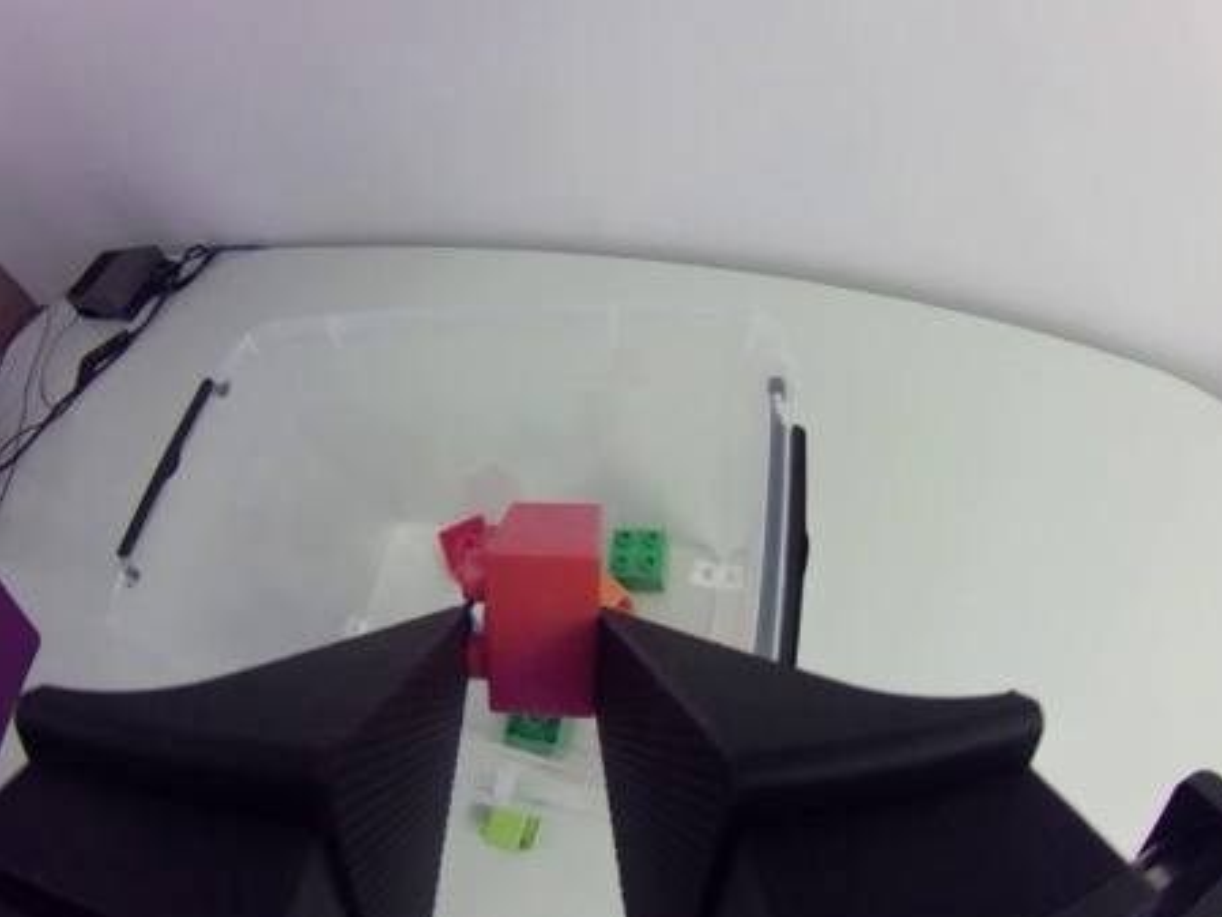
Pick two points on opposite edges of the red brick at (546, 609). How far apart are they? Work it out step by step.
Actual size ≈ 2.0 cm
Opposite edges: (483, 609), (602, 609)
Size in the image = 602 - 483 = 119 px
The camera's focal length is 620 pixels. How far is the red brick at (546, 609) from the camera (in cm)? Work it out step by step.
Depth = focal length · actual size / size in the image = 620 · 2.0 / 119 = 10.4 cm
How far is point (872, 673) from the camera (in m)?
0.294
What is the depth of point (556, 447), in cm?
32.2
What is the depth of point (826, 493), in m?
0.361
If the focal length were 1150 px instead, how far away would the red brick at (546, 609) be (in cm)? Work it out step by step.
Depth = focal length · actual size / size in the image = 1150 · 2.0 / 119 = 19.3 cm
